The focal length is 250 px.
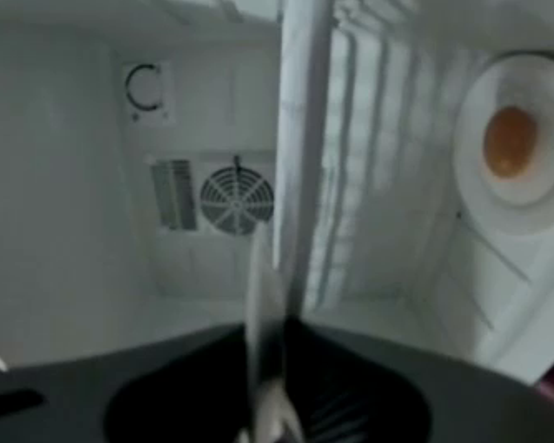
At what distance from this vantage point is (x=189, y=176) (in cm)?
25.3

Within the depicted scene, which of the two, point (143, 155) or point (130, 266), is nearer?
point (143, 155)

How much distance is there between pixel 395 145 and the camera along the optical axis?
0.792 ft

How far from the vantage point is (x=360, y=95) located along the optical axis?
21.7 cm

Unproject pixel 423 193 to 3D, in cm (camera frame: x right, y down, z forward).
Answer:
(17.1, -3.1, 26.7)

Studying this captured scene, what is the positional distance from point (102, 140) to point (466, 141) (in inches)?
13.97

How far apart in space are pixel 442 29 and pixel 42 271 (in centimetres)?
36.8

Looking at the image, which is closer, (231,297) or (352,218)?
(352,218)

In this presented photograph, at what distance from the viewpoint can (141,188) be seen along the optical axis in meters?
0.26

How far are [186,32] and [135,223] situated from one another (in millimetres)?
217

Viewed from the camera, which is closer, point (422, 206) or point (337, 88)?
point (337, 88)

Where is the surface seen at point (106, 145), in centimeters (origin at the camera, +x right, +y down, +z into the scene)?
(-16.9, -7.4, 21.2)

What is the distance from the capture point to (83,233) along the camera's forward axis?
0.638 ft

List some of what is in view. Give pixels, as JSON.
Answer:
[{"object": "glowing orange lamp", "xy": [511, 143]}, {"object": "white wire shelf", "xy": [312, 83]}]

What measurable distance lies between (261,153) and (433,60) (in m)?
0.20

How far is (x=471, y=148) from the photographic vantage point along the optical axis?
19.9cm

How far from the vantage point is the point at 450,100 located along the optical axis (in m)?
0.21

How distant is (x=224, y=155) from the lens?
9.48 inches
